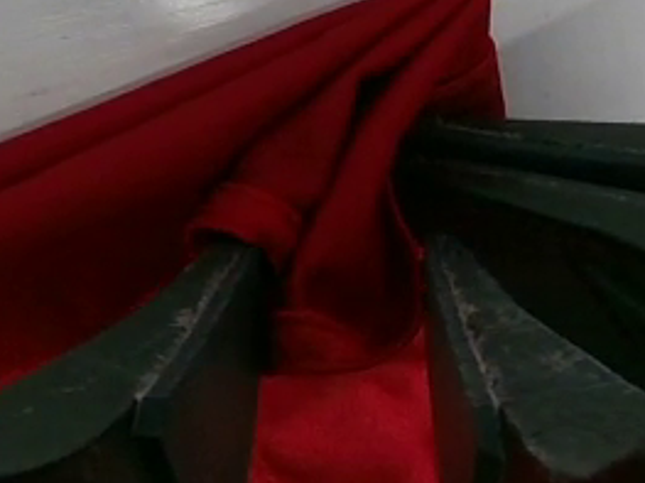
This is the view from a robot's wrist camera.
**So how far away from us is the spot at pixel x=450, y=236 in this picture?**
The spot at pixel x=450, y=236 is at a depth of 13.9 cm.

**Depth of the spot at pixel x=47, y=221 from the viewer?**
From the viewpoint of this photo, the spot at pixel x=47, y=221 is 13.6 cm away.

**From the camera's viewpoint, is the spot at pixel x=351, y=143 closer in than the spot at pixel x=329, y=476?**
Yes

**Looking at this photo, what's the depth of the spot at pixel x=633, y=288?**
The spot at pixel x=633, y=288 has a depth from the camera of 12.3 cm.

**I want to know how far the spot at pixel x=391, y=258 is from the camera.**
Relative to the camera, the spot at pixel x=391, y=258 sits at a depth of 15.6 cm.

**what is distance of the spot at pixel x=562, y=229 to the camera**
The camera is separated from the spot at pixel x=562, y=229 by 12.9 cm.

**Any idea how far the spot at pixel x=329, y=476 is from the spot at pixel x=450, y=236?**
The straight-line distance between the spot at pixel x=329, y=476 and the spot at pixel x=450, y=236 is 6.3 cm.

